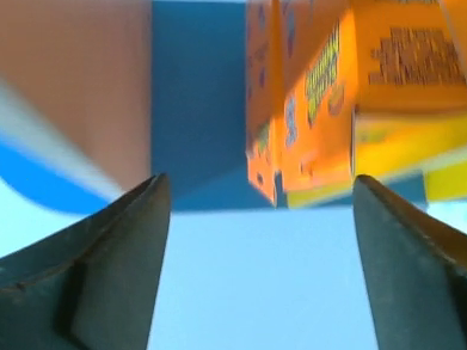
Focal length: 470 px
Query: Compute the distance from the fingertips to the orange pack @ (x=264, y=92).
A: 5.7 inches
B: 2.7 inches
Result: A
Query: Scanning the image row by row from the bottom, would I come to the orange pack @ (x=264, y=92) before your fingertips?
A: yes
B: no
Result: B
